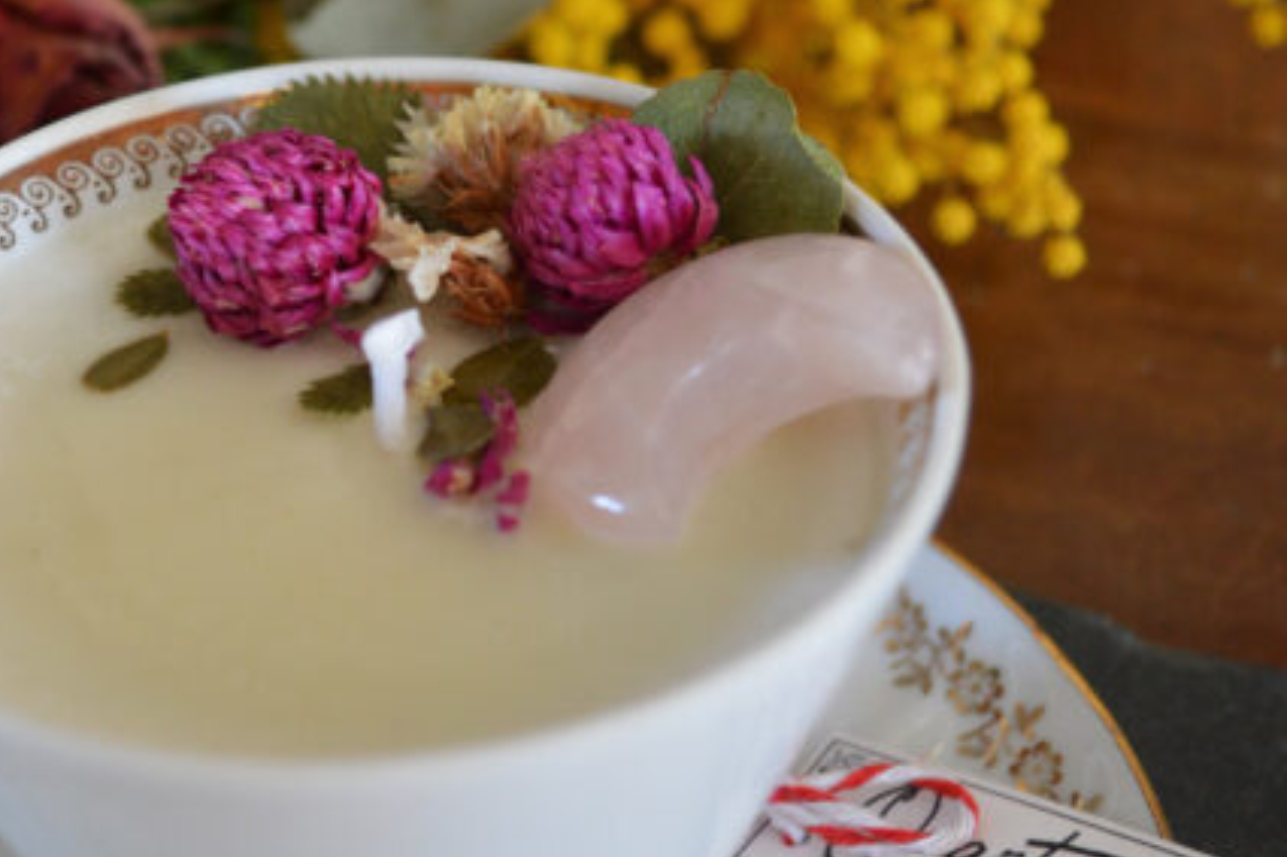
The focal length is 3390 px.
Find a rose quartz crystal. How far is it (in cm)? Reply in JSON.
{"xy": [722, 373], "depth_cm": 29.2}
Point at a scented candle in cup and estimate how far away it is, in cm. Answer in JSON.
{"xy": [325, 588], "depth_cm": 29.0}
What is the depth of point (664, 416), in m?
0.290
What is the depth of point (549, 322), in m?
0.318
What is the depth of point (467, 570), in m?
0.289
